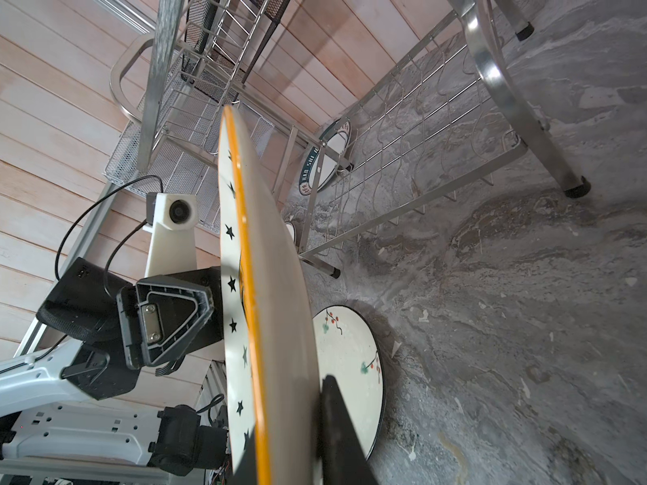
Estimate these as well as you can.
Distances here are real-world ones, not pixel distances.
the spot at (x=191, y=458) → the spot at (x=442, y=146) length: 61.0 cm
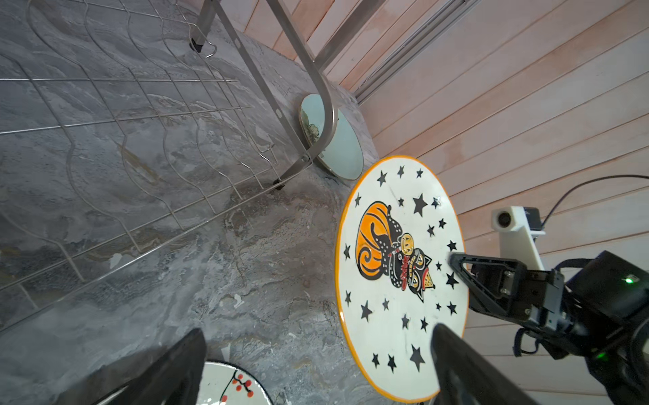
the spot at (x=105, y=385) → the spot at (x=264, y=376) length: 13.4 cm
